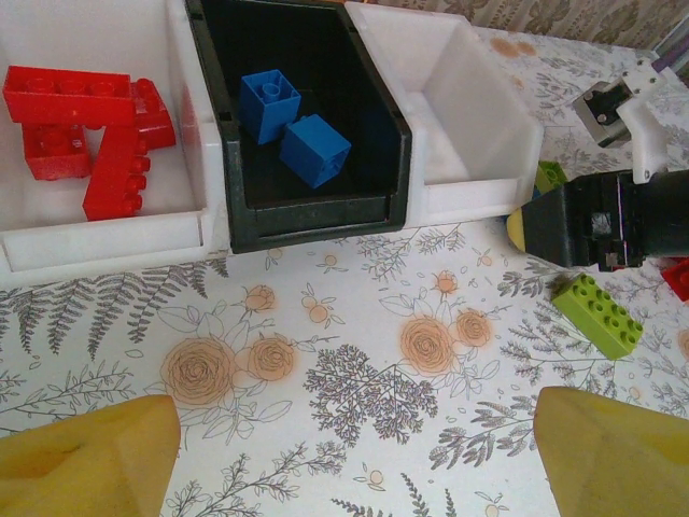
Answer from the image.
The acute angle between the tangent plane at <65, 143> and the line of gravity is 82 degrees.
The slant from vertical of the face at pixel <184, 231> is 44 degrees.
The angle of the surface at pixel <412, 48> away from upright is 4 degrees.
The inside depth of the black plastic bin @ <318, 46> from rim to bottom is 7cm.
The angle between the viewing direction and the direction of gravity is 34 degrees.
